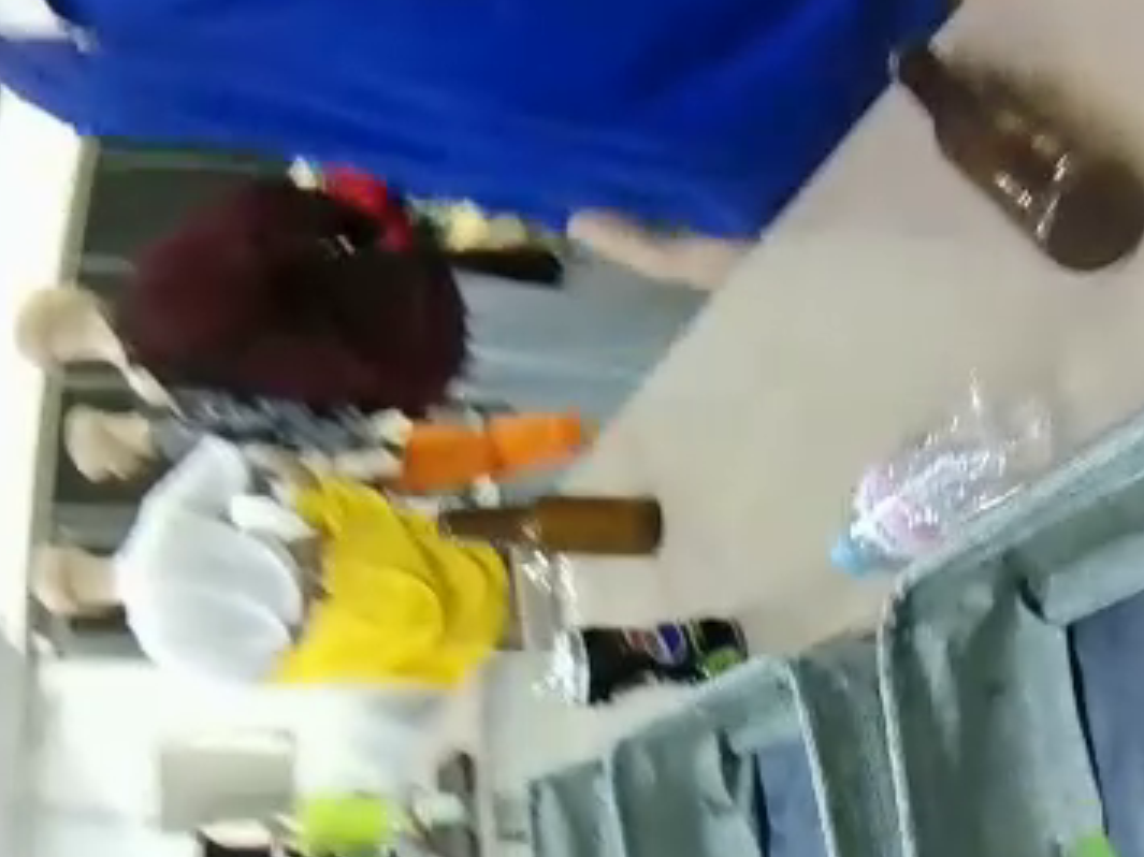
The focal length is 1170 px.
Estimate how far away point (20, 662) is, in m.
5.076
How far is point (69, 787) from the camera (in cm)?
498.3
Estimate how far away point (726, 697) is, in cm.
64.9
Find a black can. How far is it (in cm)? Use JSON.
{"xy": [601, 662], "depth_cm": 79.8}
